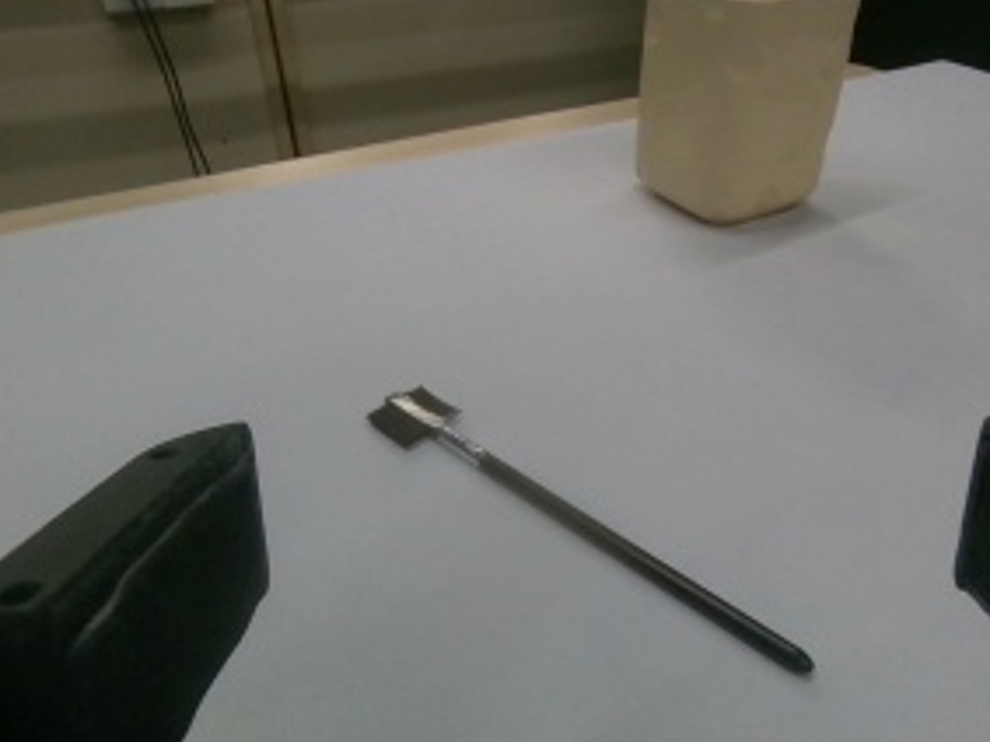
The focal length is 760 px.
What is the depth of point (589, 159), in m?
0.470
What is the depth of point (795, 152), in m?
0.381
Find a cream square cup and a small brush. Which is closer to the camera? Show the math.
Cream square cup: at (743, 40), depth ≈ 33.5 cm
Small brush: at (414, 418), depth ≈ 27.0 cm
Comparison: 27.0 < 33.5
Answer: small brush
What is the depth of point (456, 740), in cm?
17.8
